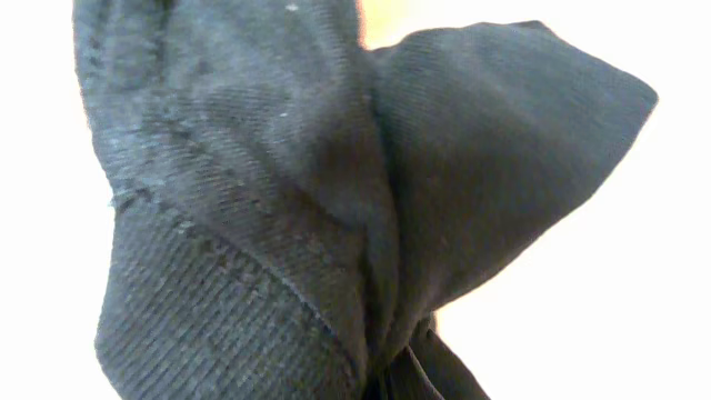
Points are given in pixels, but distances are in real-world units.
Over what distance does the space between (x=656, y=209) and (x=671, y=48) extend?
11.6 centimetres

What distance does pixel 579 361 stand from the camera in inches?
10.53

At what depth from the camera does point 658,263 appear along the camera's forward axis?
0.253 metres

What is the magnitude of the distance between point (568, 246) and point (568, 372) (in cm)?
9.5

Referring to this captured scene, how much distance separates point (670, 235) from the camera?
25.2cm

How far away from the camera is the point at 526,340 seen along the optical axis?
0.281 metres

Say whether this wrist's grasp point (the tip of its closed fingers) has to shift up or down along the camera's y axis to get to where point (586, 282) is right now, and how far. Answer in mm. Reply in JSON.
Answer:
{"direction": "down", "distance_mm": 28}

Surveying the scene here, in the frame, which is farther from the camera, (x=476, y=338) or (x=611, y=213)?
(x=476, y=338)

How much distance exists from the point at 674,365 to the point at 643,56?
8.65 inches

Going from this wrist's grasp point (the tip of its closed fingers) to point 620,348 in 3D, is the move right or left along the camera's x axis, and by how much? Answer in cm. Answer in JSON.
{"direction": "right", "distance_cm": 19.2}

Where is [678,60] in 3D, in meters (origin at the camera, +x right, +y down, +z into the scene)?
(0.228, -0.100, 0.254)

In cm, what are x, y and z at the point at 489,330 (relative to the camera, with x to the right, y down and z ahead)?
(10.7, 10.5, 29.1)

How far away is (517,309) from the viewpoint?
11.19 inches

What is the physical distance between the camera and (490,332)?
290 mm

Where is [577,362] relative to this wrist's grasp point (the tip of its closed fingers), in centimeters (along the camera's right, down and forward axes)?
(16.6, 8.8, 17.3)

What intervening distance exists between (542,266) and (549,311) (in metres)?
0.035

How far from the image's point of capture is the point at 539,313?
0.914ft

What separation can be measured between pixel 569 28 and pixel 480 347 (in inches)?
10.35

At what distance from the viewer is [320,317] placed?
6.2 cm

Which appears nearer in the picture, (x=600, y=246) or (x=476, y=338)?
(x=600, y=246)

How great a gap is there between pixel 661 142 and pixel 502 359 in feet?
0.652

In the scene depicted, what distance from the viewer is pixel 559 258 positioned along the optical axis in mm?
276

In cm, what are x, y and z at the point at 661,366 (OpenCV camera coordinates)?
(21.2, 11.5, 24.9)

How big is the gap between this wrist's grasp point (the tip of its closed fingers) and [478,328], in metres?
0.233
